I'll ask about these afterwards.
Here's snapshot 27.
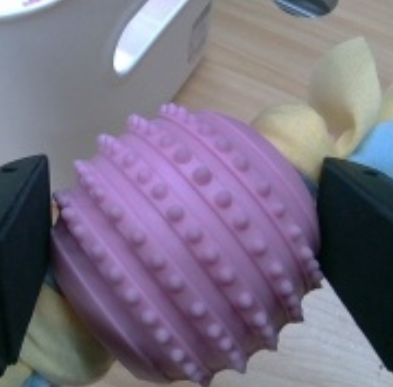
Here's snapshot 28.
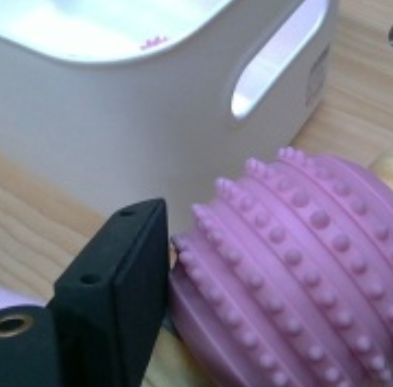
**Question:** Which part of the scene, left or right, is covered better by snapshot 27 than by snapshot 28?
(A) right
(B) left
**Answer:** A

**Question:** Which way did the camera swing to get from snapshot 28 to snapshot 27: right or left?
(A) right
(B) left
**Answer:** A

